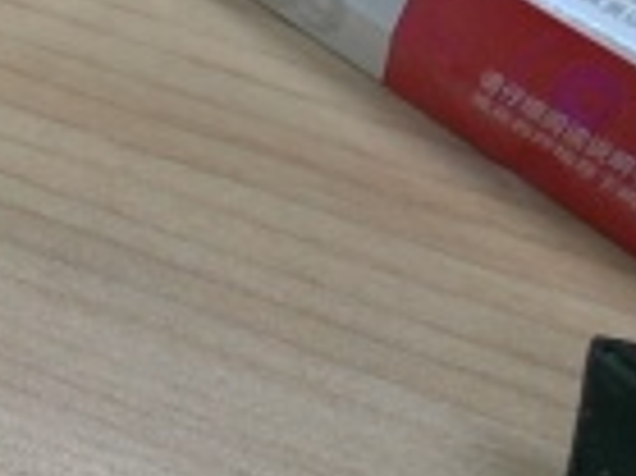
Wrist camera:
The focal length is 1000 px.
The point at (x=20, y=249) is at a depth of 11.6 cm.
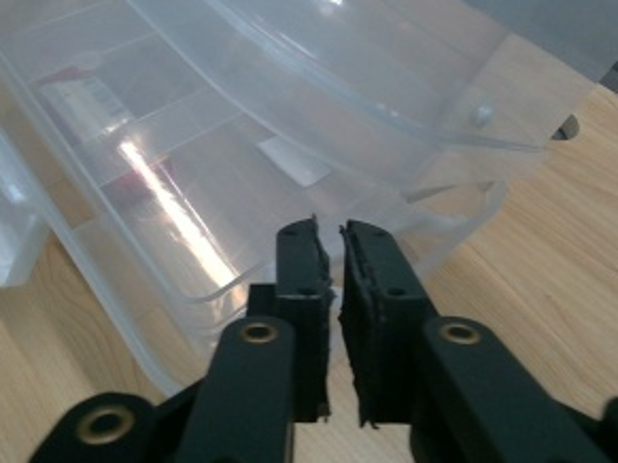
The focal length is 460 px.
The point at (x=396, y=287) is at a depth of 8.5 cm.
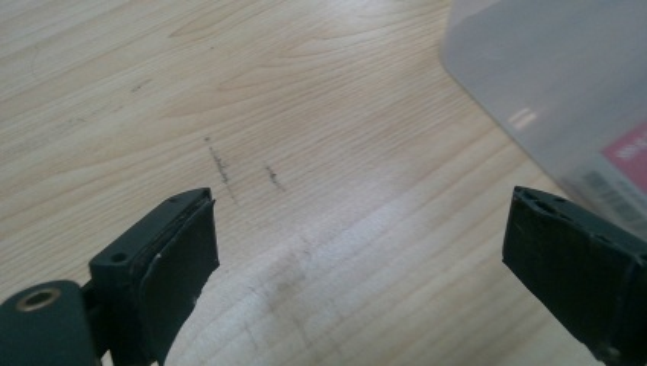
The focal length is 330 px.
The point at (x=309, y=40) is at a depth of 19.3 cm.
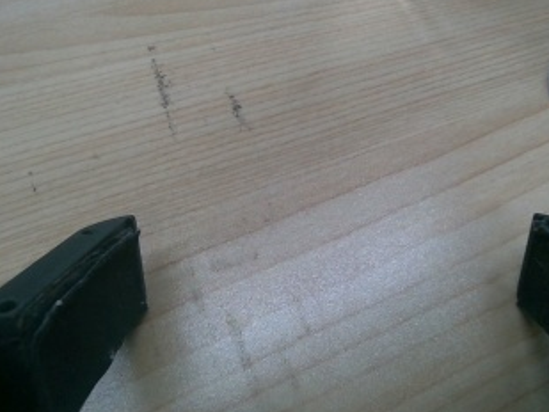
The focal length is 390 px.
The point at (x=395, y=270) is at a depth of 9.8 cm.
